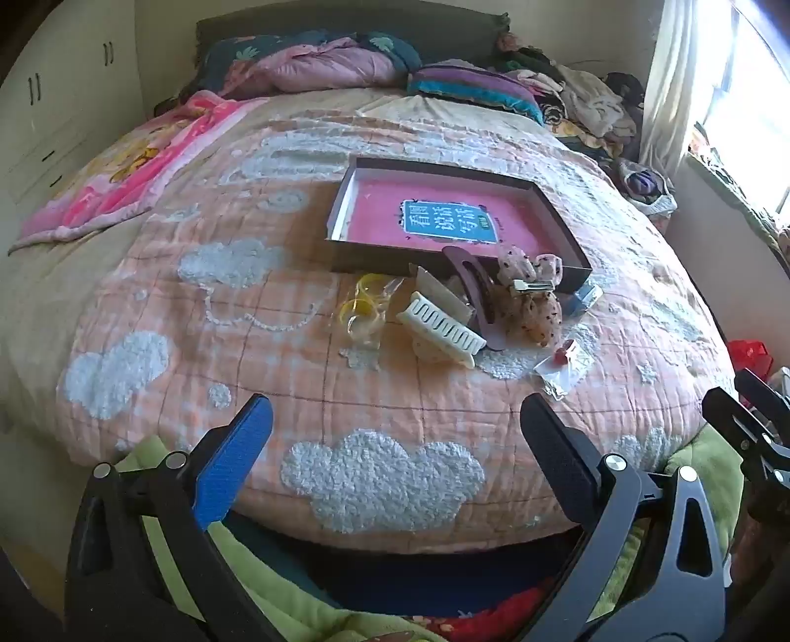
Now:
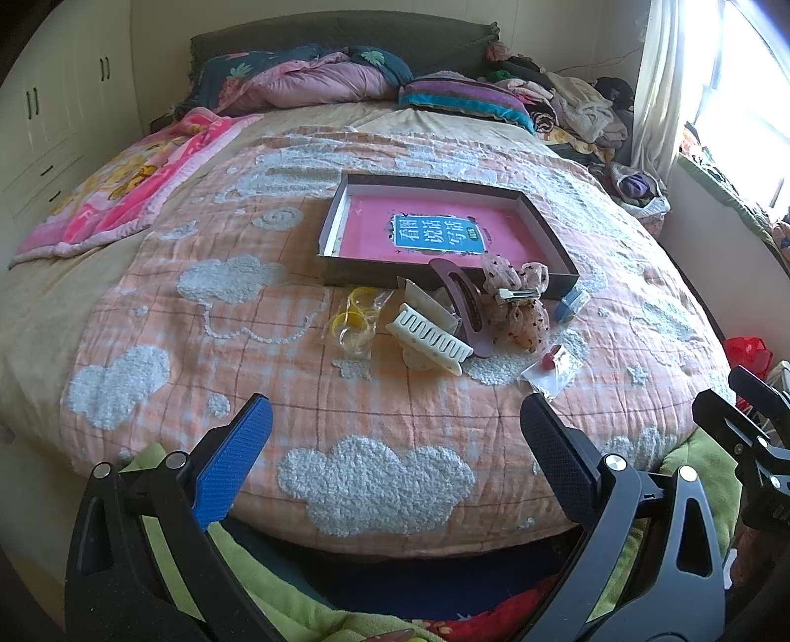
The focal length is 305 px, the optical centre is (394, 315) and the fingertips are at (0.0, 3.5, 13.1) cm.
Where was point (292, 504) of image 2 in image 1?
[296, 500]
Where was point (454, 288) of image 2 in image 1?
[468, 277]
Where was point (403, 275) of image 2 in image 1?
[415, 262]
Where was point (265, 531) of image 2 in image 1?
[268, 525]
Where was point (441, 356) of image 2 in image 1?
[454, 348]
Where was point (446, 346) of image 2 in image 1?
[459, 338]
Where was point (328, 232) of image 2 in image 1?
[335, 216]
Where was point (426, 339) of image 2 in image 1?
[439, 330]
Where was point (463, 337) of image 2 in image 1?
[476, 329]
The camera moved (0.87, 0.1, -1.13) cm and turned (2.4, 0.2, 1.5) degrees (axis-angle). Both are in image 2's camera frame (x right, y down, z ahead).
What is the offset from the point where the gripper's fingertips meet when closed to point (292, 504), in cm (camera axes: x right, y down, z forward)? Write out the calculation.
In image 1: (296, 500)
Lens distortion: too large to triangulate
Depth ≈ 19.5 cm
Right of the camera ≈ -8.0 cm
Down from the camera ≈ 14.9 cm
From the fingertips = (right, down, depth) − fingertips = (-8.0, 14.9, 19.5) − (0.0, 3.5, 13.1) = (-8.0, 11.4, 6.4) cm
Between the fingers? no
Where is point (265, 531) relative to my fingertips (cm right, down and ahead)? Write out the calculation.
In image 1: (268, 525)
Lens distortion: too large to triangulate
Depth ≈ 19.8 cm
Right of the camera ≈ -11.2 cm
Down from the camera ≈ 18.8 cm
From the fingertips = (right, down, depth) − fingertips = (-11.2, 18.8, 19.8) − (0.0, 3.5, 13.1) = (-11.2, 15.3, 6.7) cm
Between the fingers? no
